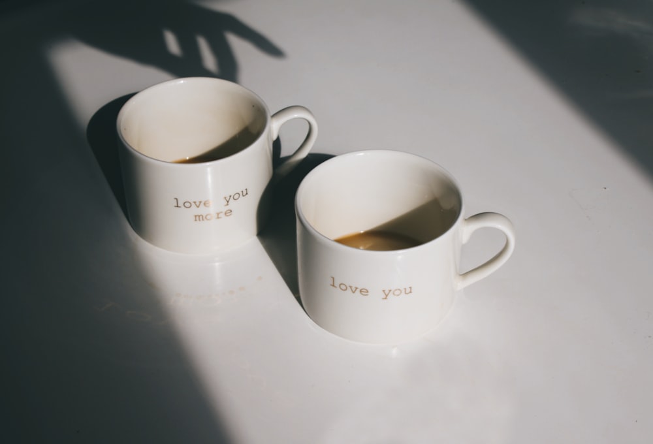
[INFO] the white ceramic mug at (385, 273) est. width: 102 millimetres
[INFO] width of the mug with 'love you more' text at (201, 161) in scene: 108 millimetres
[INFO] the mug with 'love you more' text at (201, 161) observed depth: 773 millimetres
[INFO] depth at the brown coffee at (378, 240): 716 millimetres
